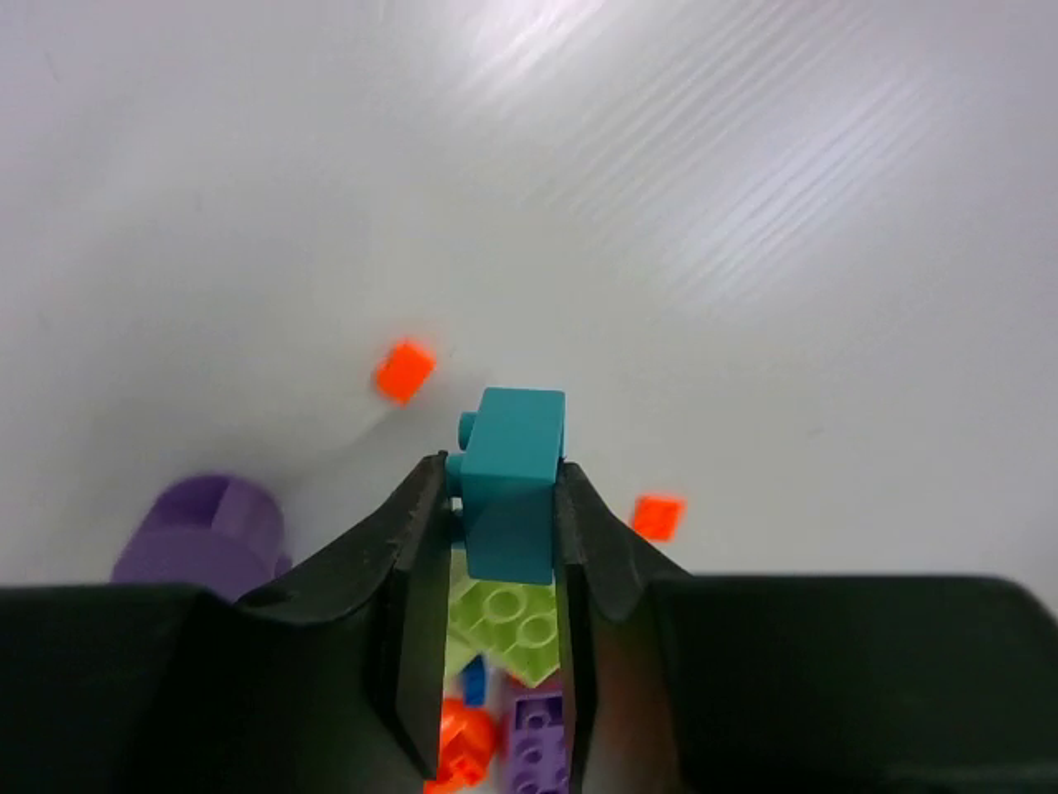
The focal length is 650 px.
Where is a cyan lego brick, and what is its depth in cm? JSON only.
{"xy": [505, 472], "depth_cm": 12.9}
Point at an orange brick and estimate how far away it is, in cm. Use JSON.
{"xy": [409, 363], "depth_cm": 18.4}
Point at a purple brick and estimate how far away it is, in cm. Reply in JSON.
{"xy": [534, 735], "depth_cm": 22.6}
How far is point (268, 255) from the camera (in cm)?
17.0
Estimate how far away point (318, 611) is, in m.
0.066
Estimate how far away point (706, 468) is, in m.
0.226
